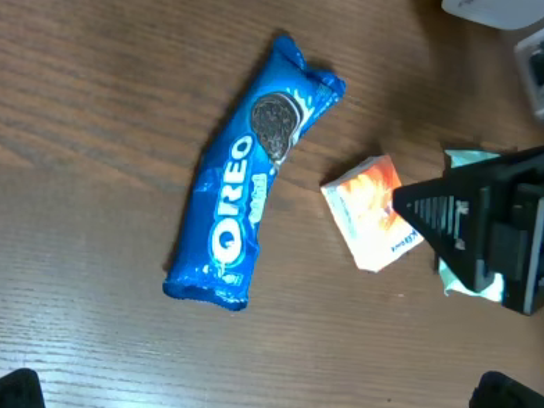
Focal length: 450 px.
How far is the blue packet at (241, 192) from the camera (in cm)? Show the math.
True size ≈ 18.6 cm
Opposite edges: (193, 299), (303, 58)
Apparent size = sqrt((303 - 193)^2 + (299 - 58)^2) = 265 px
Depth = focal length * true size / apparent size = 450 * 18.6 / 265 = 31.6 cm
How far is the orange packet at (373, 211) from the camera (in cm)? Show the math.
True size ≈ 7.7 cm
Opposite edges: (353, 169), (396, 259)
Apparent size = sqrt((396 - 353)^2 + (259 - 169)^2) = 100 px
Depth = focal length * true size / apparent size = 450 * 7.7 / 100 = 34.6 cm
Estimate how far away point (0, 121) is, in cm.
28.3
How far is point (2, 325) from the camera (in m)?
0.29
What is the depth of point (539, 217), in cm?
19.8
